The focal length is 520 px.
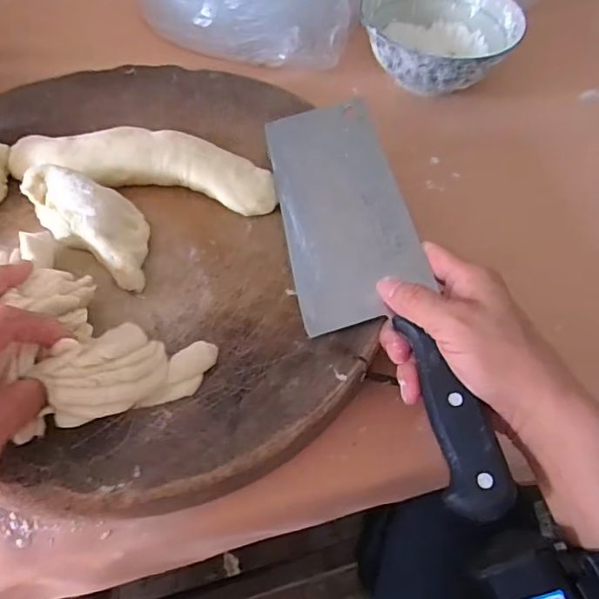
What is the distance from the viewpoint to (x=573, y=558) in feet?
0.820

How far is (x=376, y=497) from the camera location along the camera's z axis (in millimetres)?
336

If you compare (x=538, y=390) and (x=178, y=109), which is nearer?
(x=538, y=390)

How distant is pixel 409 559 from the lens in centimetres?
40.6

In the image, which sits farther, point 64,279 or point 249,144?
point 249,144

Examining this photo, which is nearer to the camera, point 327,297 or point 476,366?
point 476,366

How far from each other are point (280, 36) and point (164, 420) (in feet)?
1.280

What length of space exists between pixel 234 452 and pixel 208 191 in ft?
0.595

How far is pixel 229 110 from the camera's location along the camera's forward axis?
16.37 inches

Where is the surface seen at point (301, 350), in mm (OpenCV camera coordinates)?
(1, 30, 304)

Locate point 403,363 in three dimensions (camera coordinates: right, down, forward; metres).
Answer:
(0.059, 0.036, 0.294)

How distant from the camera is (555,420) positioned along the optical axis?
24.8 cm

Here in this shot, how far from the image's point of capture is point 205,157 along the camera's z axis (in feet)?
1.190

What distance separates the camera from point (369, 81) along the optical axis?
521 mm

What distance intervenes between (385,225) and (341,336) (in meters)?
0.078

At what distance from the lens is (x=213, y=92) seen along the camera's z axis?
426 millimetres

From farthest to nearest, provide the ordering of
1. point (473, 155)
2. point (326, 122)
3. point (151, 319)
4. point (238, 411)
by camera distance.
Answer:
point (473, 155), point (326, 122), point (151, 319), point (238, 411)

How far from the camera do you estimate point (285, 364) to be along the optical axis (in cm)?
29.9

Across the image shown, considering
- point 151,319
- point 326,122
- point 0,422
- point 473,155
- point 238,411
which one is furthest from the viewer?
point 473,155

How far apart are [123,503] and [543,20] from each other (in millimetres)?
687

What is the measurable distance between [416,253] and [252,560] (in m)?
0.787

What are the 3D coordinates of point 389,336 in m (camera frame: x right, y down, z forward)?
(0.052, 0.021, 0.299)

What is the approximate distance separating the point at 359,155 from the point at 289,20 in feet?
0.715
